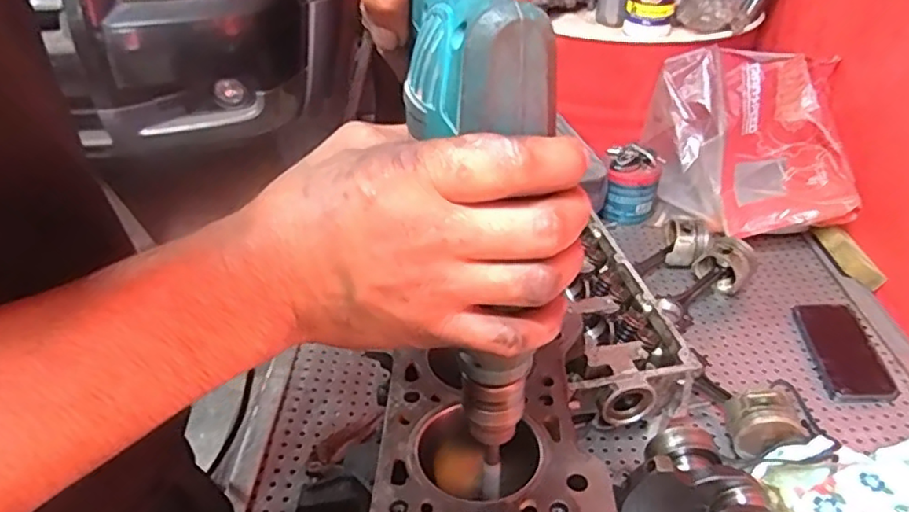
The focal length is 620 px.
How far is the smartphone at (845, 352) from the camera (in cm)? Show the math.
Opposite edges: (792, 308), (897, 396)
Physical span across the line of sight ~ 17.7 cm
Span in the image = sqrt((897 - 792)**2 + (396 - 308)**2) = 137 px
Distance = focal length * physical span / span in the image = 620 * 17.7 / 137 = 80.1 cm
